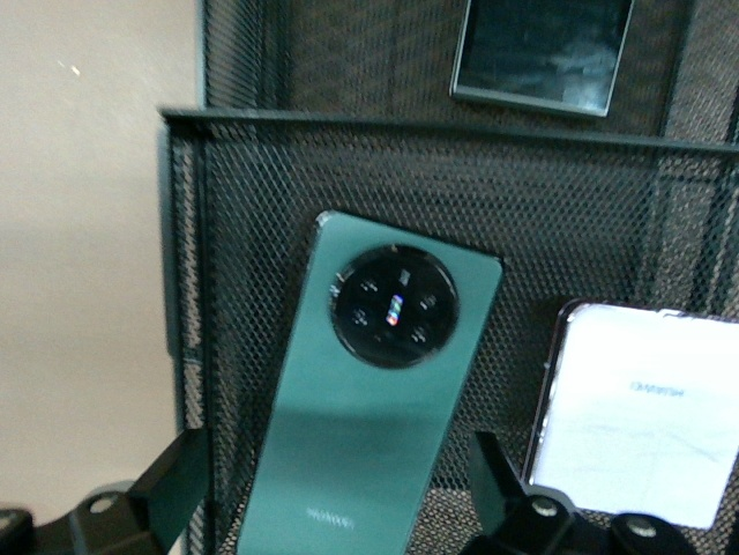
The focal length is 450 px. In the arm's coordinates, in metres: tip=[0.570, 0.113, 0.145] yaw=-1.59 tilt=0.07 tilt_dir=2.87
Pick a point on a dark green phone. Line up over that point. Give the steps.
Dark green phone: pixel (371, 416)
Where the gripper would land: (345, 420)
Gap right in the image ≈ 0.010 m
Gap up in the image ≈ 0.002 m
Image right, in the arm's axes = (cos(yaw), sin(yaw)) = (cos(-1.59), sin(-1.59)) = (-0.019, -1.000)
Image up, in the arm's axes = (-sin(yaw), cos(yaw)) = (1.000, -0.019)
Move = gap right · image right + gap up · image up = 0.010 · (-0.019, -1.000) + 0.002 · (1.000, -0.019) = (0.002, -0.010) m
Goal = tip + move = (0.570, 0.113) + (0.002, -0.010) = (0.572, 0.103) m
Length of the move = √(0.002² + (-0.010)²) = 0.010 m
Lined up before moving (within 0.02 m)? 0.010 < 0.02, so yes
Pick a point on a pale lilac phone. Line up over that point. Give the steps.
Pale lilac phone: pixel (643, 407)
Where the gripper would land: (345, 420)
Gap right in the image ≈ 0.114 m
Gap up in the image ≈ 0.009 m
Image right, in the arm's axes = (cos(yaw), sin(yaw)) = (cos(-1.59), sin(-1.59)) = (-0.019, -1.000)
Image up, in the arm's axes = (-sin(yaw), cos(yaw)) = (1.000, -0.019)
Move = gap right · image right + gap up · image up = 0.114 · (-0.019, -1.000) + 0.009 · (1.000, -0.019) = (0.007, -0.114) m
Goal = tip + move = (0.570, 0.113) + (0.007, -0.114) = (0.577, -0.001) m
Length of the move = √(0.007² + (-0.114)²) = 0.114 m
Lined up before moving (within 0.02 m)? 0.114 ≥ 0.02, so no
